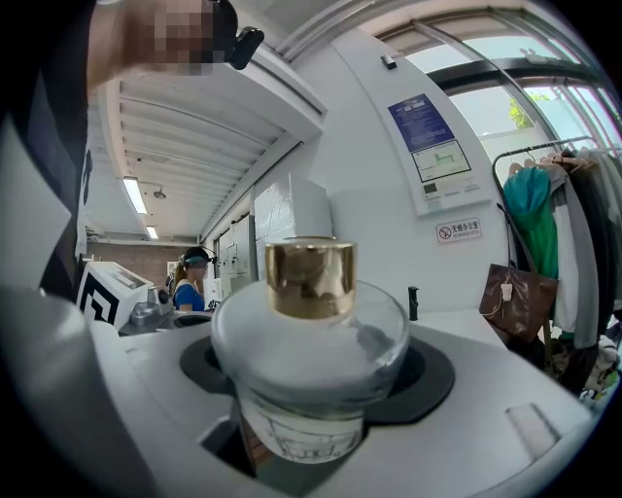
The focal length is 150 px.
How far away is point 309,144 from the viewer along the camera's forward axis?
4.361ft

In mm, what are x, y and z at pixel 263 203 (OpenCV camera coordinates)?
(-343, -297, 984)

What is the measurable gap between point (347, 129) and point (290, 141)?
68.9 cm

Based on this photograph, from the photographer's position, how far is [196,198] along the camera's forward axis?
2.432 metres

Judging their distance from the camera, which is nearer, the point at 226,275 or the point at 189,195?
the point at 226,275

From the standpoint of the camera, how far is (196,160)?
1532mm

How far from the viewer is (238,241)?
1.215m

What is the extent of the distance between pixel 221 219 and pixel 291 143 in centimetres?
255.8

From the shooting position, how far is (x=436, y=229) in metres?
0.653

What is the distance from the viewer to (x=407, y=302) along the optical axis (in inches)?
28.75

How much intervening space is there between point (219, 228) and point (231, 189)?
1299mm

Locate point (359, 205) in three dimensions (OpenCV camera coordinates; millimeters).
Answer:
(323, -278, 970)

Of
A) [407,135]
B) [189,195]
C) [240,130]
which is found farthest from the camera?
[189,195]

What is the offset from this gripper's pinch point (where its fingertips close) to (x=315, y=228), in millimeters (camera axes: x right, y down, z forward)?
(25, -161, 781)

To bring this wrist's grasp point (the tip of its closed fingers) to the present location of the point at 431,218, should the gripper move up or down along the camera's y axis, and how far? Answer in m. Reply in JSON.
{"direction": "up", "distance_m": 0.204}

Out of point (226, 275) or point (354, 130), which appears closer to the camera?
point (354, 130)

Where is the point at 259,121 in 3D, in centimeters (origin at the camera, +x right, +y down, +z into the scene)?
(-56.6, -134.5, 124.6)

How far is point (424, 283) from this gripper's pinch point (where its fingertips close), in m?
0.864

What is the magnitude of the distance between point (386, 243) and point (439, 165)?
55.3 centimetres

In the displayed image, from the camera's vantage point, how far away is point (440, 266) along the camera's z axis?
630 mm

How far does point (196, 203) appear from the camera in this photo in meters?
2.599

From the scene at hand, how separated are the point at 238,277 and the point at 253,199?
51.39 inches

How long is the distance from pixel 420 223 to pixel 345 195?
552 mm

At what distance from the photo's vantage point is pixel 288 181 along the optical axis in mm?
810

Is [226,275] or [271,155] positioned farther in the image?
[271,155]

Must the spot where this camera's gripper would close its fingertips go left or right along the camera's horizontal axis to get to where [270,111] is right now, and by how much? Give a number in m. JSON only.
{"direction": "left", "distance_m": 0.343}

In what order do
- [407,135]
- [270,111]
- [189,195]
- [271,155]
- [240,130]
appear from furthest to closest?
1. [189,195]
2. [271,155]
3. [240,130]
4. [270,111]
5. [407,135]
